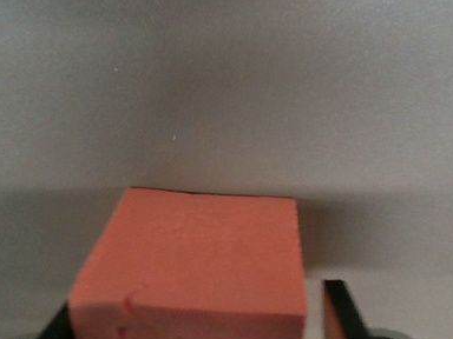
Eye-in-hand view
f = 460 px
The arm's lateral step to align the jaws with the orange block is 0.005 m left.
